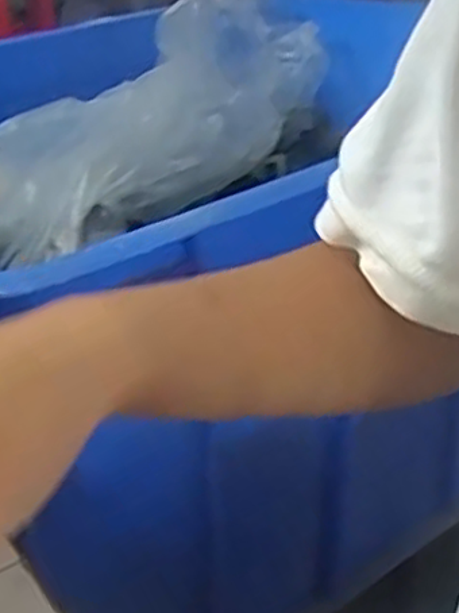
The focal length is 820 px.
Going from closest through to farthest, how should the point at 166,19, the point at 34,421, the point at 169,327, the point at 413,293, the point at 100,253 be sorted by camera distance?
1. the point at 34,421
2. the point at 169,327
3. the point at 413,293
4. the point at 100,253
5. the point at 166,19

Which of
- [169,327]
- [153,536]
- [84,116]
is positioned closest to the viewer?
[169,327]

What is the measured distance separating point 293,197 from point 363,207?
0.107 metres

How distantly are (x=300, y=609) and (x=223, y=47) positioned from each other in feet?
1.940

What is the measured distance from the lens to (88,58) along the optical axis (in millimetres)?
869

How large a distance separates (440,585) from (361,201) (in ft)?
1.606

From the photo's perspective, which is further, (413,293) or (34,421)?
(413,293)

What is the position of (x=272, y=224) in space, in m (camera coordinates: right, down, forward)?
(0.020, -0.038, 0.387)

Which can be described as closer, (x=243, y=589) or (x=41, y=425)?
(x=41, y=425)

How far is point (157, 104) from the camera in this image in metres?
0.669

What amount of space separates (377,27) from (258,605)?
59.4cm

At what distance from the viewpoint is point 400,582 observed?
0.672 metres

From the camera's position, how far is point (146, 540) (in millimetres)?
440

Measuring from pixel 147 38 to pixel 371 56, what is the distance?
9.75 inches

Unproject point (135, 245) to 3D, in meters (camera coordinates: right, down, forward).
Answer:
(-0.041, -0.027, 0.357)

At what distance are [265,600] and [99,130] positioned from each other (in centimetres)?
36.0

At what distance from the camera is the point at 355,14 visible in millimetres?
867

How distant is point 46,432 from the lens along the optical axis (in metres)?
0.206

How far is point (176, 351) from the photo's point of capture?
250 millimetres

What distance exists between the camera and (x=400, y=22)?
0.855 m

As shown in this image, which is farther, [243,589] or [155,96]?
[155,96]

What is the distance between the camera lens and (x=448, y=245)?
27.0cm

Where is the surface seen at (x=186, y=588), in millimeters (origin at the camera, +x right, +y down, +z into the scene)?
(-25, 166, 480)
